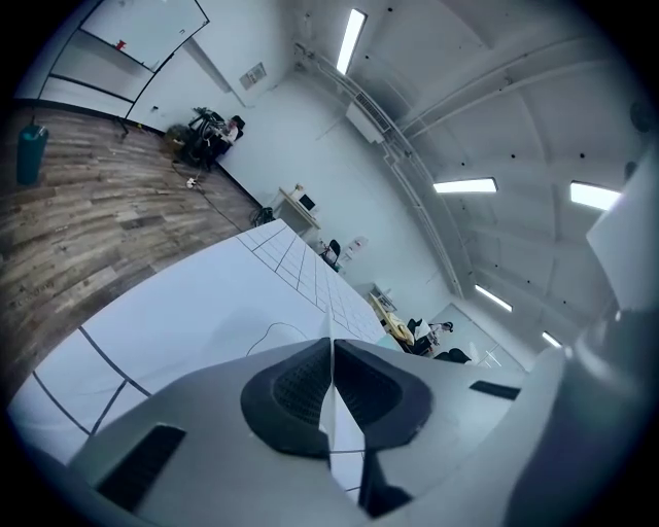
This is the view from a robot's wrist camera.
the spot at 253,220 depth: 256.6 cm
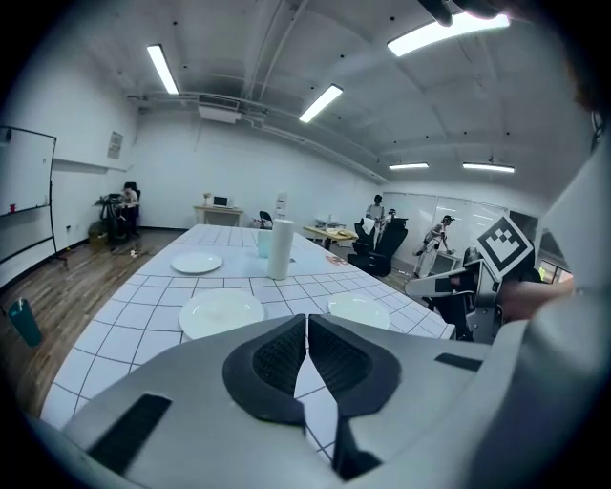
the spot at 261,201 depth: 367.5 cm
